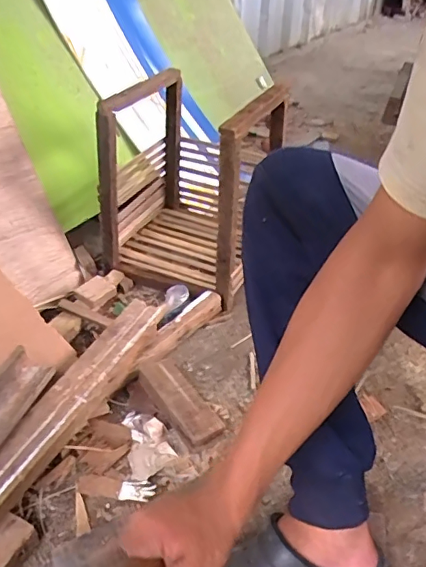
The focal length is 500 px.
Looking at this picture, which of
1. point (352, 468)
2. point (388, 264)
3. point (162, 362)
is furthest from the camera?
point (162, 362)

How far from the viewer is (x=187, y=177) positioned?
1286mm

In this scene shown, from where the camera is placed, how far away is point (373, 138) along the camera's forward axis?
77.36 inches

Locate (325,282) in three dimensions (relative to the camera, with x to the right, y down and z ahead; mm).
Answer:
(94, -1, 420)

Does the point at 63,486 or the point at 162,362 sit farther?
the point at 162,362

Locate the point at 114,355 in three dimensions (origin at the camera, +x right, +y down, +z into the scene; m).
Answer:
(-0.159, 0.117, 0.809)

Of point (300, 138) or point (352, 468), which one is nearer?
point (352, 468)

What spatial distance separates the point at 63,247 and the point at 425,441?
0.788 meters

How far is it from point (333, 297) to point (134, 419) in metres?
0.481

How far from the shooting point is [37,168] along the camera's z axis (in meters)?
1.124

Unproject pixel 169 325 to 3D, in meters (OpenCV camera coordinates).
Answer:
(-0.081, 0.079, 0.932)

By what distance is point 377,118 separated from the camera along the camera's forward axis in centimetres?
222.0

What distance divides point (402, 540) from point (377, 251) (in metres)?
0.484

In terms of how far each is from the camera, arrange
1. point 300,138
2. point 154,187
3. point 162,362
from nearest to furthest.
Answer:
point 162,362, point 154,187, point 300,138

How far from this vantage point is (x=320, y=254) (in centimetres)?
52.5

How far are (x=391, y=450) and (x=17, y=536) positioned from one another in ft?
1.845

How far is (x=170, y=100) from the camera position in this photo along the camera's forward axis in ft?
3.798

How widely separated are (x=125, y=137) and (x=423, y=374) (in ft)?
3.076

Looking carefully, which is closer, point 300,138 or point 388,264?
point 388,264

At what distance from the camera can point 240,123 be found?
2.881 feet

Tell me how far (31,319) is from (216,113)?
4.059 feet

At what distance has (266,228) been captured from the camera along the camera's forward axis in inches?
21.70

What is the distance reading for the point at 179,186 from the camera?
1.301 meters
